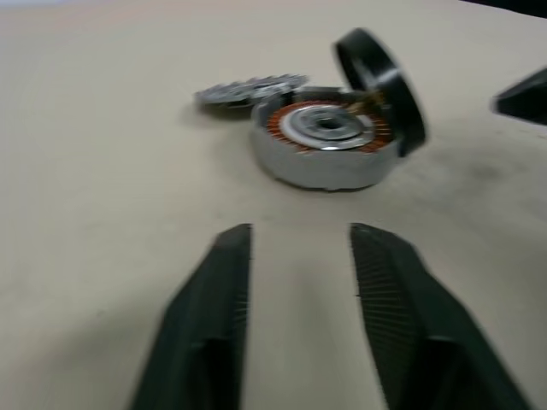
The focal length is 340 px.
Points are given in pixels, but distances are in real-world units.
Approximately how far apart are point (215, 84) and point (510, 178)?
23.1 centimetres

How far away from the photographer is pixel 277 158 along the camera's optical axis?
0.194 meters

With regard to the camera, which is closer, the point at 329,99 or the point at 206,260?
the point at 206,260

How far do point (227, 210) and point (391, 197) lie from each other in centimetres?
9.4

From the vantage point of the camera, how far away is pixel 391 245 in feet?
0.264

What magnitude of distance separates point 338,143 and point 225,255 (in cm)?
13.5

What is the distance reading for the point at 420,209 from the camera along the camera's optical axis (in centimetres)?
18.7

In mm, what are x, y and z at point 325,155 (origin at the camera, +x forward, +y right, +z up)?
(180, 28, 27)

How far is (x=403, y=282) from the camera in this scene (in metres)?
0.069

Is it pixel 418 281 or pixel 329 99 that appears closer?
pixel 418 281

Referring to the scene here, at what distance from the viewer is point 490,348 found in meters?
0.064

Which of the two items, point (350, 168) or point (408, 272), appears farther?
point (350, 168)

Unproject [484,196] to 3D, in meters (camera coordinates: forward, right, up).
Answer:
(0.195, 0.123, 0.006)

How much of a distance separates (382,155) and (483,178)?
74 millimetres

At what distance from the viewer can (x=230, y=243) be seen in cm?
8.4

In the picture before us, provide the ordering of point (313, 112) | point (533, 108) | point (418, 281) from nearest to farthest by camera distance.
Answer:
point (418, 281), point (533, 108), point (313, 112)

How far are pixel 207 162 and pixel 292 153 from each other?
6.1cm

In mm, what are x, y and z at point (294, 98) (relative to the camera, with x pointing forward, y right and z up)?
(237, 15, 76)

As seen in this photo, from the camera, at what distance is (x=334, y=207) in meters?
0.188

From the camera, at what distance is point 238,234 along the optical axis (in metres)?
0.090

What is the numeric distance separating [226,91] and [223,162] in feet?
0.230

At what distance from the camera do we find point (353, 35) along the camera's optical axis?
0.618ft

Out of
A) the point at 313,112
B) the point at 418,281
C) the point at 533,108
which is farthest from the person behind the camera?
the point at 313,112
